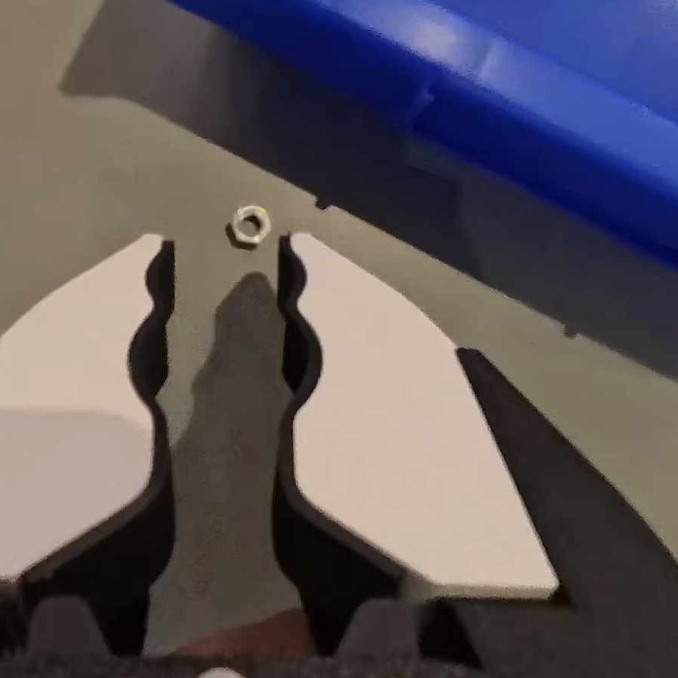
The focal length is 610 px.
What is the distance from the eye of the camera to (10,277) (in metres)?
0.15

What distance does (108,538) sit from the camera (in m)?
0.07

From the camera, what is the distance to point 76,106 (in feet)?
0.49

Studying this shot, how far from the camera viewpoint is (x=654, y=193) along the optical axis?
13.1 cm

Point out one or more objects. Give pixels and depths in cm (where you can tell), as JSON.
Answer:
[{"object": "blue plastic bin", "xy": [525, 48]}, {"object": "small silver hex nut", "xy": [246, 227], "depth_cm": 16.3}]

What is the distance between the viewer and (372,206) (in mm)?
170

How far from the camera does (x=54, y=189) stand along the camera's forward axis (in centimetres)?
15.1

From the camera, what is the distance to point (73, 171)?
15.2 centimetres
